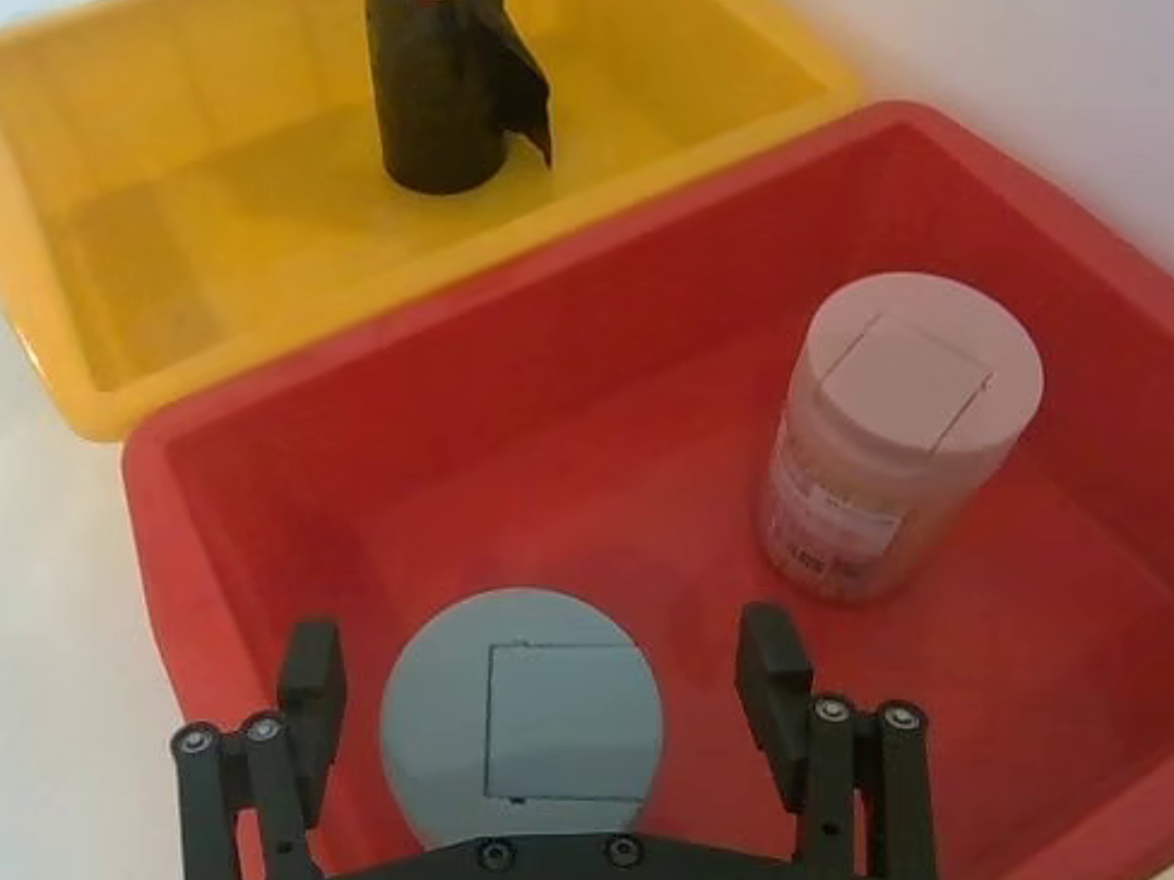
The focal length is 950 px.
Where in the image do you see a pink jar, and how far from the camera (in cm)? (900, 433), 19.1 cm
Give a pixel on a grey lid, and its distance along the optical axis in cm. (523, 722), 15.9 cm
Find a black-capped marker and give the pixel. This image doesn't seem to have a black-capped marker in it.
